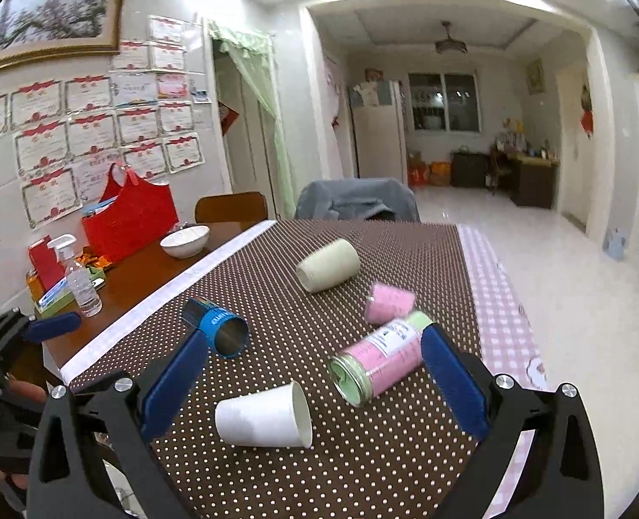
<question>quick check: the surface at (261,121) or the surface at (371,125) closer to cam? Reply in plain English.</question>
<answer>The surface at (261,121) is closer.</answer>
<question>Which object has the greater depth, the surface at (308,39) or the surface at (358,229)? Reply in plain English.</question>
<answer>The surface at (308,39) is deeper.</answer>
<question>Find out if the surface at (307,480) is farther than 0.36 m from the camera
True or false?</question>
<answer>False</answer>
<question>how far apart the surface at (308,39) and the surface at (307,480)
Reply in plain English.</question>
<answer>About 2.83 m, straight-line.</answer>
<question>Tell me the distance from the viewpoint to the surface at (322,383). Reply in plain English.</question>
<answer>0.31 m.</answer>
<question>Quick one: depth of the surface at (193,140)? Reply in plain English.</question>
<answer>Maybe 1.36 m.</answer>
